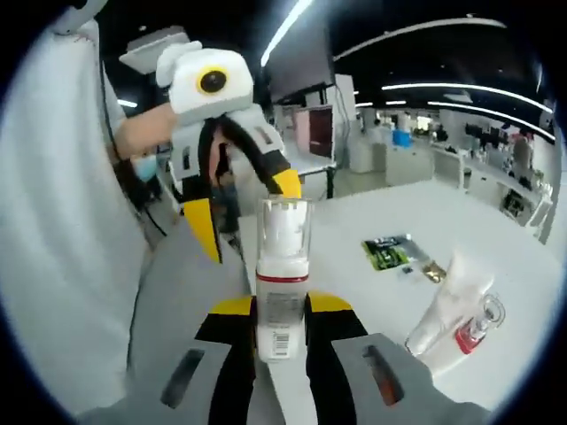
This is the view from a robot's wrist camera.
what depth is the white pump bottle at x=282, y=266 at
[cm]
The distance from the camera to the white pump bottle at x=282, y=266 is 8.9 centimetres.
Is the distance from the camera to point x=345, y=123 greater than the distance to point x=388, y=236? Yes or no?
Yes.
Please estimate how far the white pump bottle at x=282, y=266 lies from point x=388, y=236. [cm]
From the white pump bottle at x=282, y=266 to point x=388, y=236 it is 48.1 centimetres.
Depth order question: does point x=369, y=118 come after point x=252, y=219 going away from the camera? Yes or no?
Yes.
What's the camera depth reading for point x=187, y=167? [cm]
The distance between the lens and point x=187, y=167 is 13.3 centimetres.
